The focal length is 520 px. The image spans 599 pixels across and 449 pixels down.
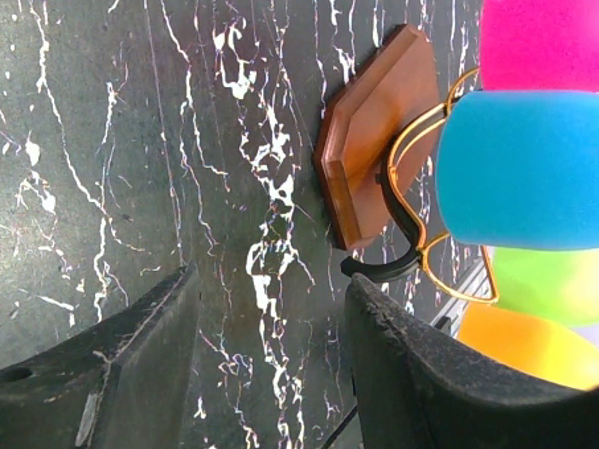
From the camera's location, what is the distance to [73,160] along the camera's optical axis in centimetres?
21.8

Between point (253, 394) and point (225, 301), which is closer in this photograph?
point (225, 301)

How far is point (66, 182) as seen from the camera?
0.710 feet

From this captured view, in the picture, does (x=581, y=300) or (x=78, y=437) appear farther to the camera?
(x=581, y=300)

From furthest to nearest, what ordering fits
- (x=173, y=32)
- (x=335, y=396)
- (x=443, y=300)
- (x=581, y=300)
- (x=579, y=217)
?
(x=443, y=300) → (x=335, y=396) → (x=581, y=300) → (x=173, y=32) → (x=579, y=217)

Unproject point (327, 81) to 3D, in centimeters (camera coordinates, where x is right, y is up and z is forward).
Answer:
(2.0, 10.5, 37.9)

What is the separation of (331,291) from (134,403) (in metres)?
0.352

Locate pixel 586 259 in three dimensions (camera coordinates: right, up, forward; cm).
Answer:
(22.0, -2.7, 40.6)

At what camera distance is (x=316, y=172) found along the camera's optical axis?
0.384 metres

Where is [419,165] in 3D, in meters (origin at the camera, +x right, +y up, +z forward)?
(0.118, 0.058, 0.514)

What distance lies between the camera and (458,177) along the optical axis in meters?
0.263

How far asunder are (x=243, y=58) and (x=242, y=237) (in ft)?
0.351

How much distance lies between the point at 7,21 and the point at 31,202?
0.228 ft

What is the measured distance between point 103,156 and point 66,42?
50 millimetres

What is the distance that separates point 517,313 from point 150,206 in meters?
0.266

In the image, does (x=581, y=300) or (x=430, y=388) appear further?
(x=581, y=300)

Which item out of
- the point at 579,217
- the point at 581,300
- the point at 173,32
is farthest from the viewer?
the point at 581,300

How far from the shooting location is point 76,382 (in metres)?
0.069

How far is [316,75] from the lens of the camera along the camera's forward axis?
0.366 m

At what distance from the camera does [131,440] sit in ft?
0.272

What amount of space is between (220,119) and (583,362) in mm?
279

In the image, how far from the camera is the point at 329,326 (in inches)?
17.20

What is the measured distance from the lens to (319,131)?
1.245ft
